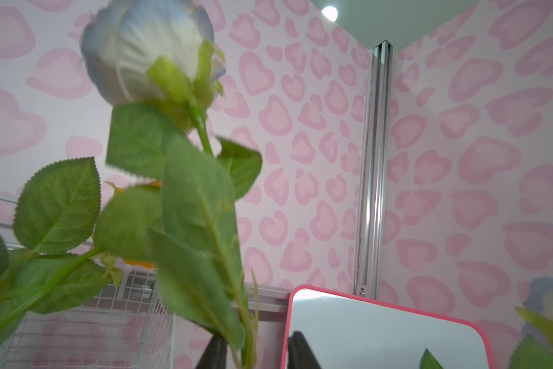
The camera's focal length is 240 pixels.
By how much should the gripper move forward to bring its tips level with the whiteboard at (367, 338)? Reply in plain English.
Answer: The whiteboard lies ahead of the gripper tips, along the gripper axis, by 161 millimeters.
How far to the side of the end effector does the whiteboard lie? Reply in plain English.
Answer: The lateral offset of the whiteboard from the gripper fingertips is 157 millimeters to the right.
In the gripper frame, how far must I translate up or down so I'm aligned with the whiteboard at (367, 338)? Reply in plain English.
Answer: The TCP, moving up or down in the tool frame to center on the whiteboard at (367, 338), needs to go 207 millimeters down.
